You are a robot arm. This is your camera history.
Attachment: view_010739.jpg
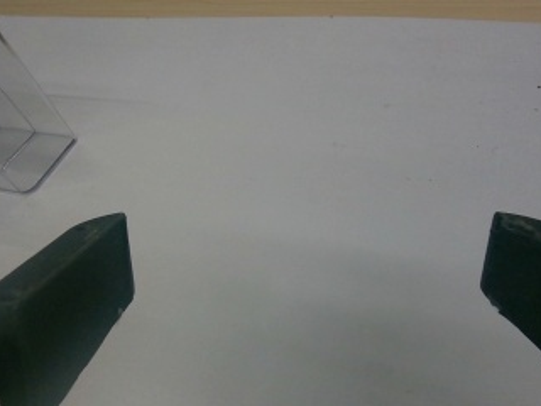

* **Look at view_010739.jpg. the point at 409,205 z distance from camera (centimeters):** 20
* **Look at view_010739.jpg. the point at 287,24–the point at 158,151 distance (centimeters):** 18
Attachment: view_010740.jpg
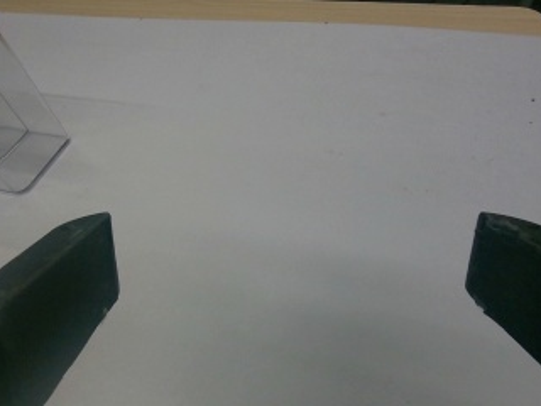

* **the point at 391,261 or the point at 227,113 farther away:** point at 227,113
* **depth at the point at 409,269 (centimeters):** 19
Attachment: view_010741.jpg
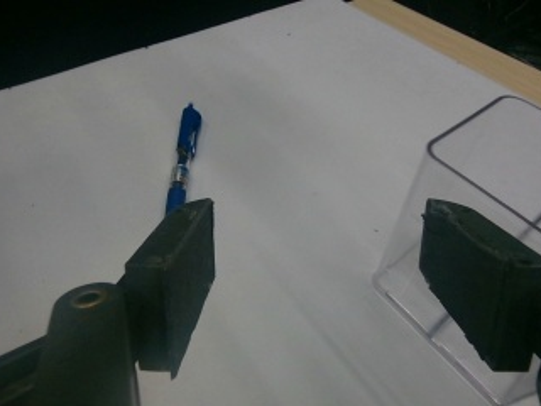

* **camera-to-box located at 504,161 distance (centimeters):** 16
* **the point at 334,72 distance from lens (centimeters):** 35
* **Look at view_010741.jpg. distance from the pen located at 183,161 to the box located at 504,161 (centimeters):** 20
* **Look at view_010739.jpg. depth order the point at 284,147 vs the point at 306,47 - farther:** point at 306,47
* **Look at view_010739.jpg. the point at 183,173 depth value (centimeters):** 25
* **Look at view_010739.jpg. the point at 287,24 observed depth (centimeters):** 34
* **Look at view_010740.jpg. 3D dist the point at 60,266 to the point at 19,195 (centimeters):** 22
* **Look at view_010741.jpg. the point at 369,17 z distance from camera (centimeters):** 42
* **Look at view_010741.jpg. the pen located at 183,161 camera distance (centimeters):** 27
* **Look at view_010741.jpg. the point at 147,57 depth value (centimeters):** 36
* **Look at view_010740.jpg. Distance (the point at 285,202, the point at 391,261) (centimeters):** 7
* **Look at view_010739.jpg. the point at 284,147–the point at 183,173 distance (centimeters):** 7
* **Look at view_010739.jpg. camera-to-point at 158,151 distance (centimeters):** 26
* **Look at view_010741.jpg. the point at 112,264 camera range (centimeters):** 22
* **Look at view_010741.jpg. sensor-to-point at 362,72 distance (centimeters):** 35
